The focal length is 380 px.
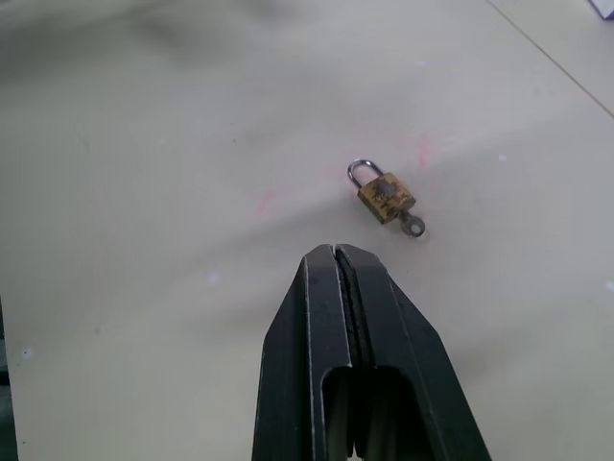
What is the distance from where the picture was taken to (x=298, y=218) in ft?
0.689

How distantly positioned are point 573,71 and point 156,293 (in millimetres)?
333

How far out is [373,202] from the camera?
204 millimetres

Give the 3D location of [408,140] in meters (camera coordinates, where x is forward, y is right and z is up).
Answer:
(0.240, 0.067, 0.057)

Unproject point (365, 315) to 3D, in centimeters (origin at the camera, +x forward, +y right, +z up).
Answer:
(6.6, 1.1, -1.5)

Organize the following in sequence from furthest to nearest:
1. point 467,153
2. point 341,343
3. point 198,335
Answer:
point 467,153, point 198,335, point 341,343

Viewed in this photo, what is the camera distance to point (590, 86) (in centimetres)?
28.0

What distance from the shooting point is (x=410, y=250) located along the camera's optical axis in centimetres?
20.4

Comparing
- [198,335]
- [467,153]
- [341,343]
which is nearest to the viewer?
[341,343]

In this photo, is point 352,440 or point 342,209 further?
point 342,209

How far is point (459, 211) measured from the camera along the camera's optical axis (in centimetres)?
21.7

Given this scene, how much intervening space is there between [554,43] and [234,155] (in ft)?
0.903

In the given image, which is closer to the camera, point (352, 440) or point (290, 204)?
point (352, 440)

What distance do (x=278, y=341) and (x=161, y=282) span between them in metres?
0.140

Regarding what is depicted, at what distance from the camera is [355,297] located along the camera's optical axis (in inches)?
2.78

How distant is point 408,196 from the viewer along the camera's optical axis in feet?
0.675

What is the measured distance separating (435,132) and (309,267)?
0.654 feet

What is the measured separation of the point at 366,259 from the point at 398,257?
0.414 ft

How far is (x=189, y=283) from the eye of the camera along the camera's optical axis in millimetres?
189

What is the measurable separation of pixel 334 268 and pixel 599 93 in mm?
310

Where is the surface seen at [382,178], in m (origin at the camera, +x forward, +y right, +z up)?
(0.211, 0.044, 0.029)

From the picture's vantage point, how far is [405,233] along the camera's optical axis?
20.8cm
